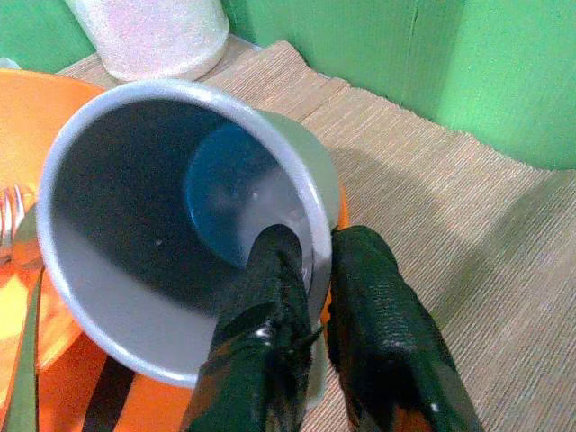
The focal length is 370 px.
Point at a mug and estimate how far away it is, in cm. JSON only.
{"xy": [140, 269], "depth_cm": 12.3}
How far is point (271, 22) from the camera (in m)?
0.28
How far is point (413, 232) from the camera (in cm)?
19.0
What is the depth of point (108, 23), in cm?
26.0
